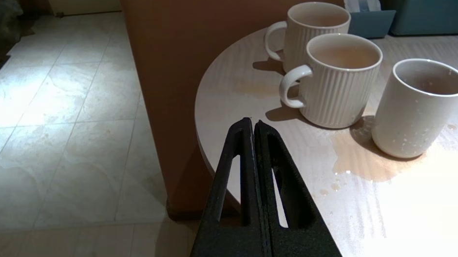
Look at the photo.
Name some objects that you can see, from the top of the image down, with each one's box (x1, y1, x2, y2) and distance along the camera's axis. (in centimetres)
- white ceramic cup: [264, 2, 351, 72]; 52.2 cm
- white ceramic cup: [279, 33, 382, 128]; 37.6 cm

